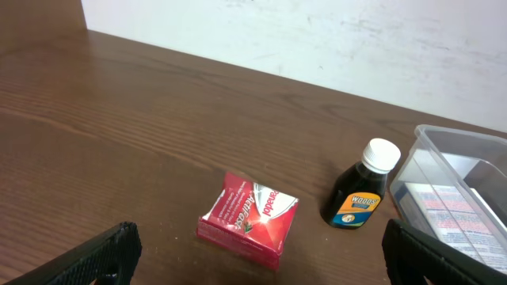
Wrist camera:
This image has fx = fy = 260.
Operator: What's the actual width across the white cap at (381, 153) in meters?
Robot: 0.030 meters wide.
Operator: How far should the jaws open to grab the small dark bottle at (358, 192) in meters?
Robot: About 0.046 meters.
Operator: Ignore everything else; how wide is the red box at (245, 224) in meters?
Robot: Best guess: 0.074 meters.
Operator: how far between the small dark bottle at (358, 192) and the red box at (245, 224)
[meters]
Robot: Roughly 0.117 meters.
